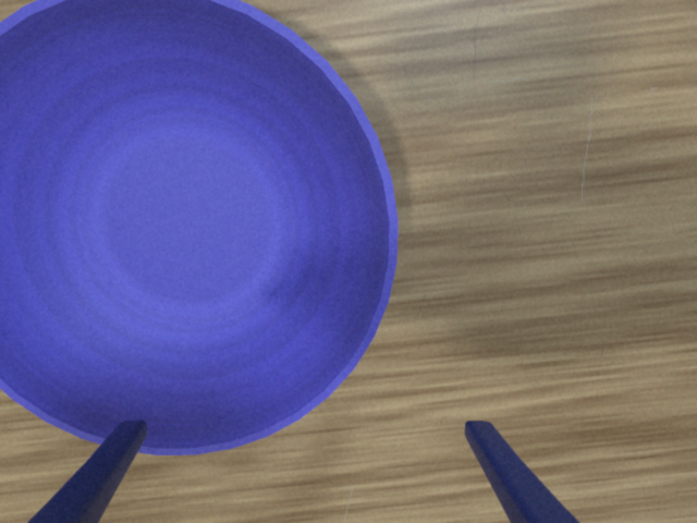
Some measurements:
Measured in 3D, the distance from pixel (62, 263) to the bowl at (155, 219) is 4.2 centimeters.
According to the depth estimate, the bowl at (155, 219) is 20.3 centimeters from the camera.
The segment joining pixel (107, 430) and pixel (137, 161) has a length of 10.5 centimeters.
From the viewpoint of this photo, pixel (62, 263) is 19.9 centimeters away.
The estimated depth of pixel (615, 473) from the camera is 24.9 centimeters.
